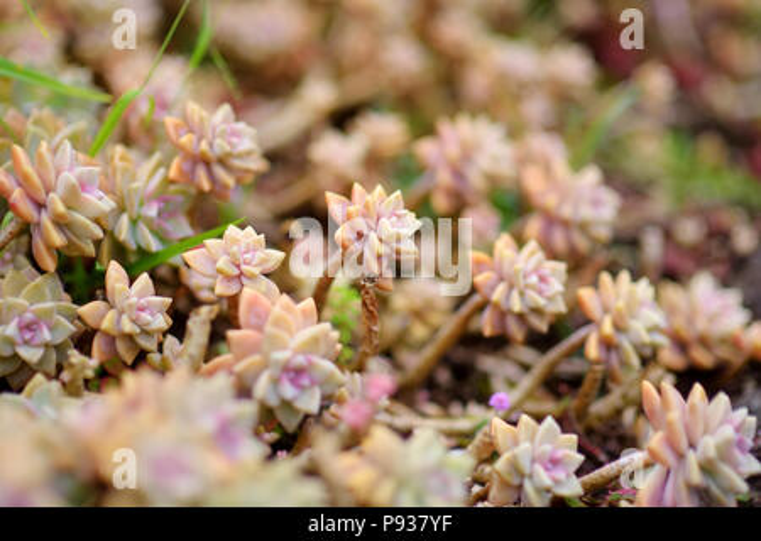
How far away from the viewer does the succulent stem at (430, 423) sit, in centimetres? Number only. 52.9
Looking at this photo, is the spot at (202, 428) or the green grass blade at (176, 249) farther from where the picture was taken? green grass blade at (176, 249)
The spot at (405, 85) is further than the small succulent sprout at (283, 355) by how much, in centimetres? Number only. 30.0
Tell me which of the spot at (240, 166) and the spot at (283, 398) sits nearer to the lens. spot at (283, 398)
I'm wondering how far the succulent stem at (430, 423) is from the green grass blade at (176, 249). In centimetres, please. Number only. 14.3
